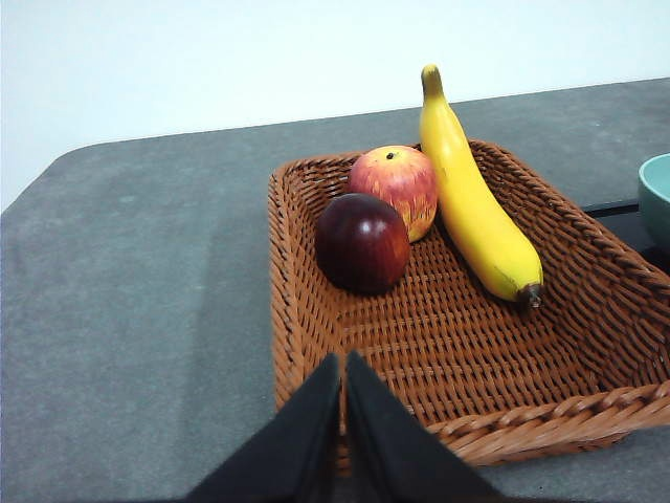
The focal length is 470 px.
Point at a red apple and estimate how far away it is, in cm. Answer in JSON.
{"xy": [396, 187], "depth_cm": 33.9}
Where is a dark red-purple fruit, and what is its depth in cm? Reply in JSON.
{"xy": [362, 241], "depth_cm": 29.7}
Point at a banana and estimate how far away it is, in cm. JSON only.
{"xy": [476, 210], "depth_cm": 32.9}
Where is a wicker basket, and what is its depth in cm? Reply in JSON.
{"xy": [586, 314], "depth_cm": 26.8}
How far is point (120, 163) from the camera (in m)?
0.61
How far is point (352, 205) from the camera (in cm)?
30.7
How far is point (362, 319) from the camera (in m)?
0.31
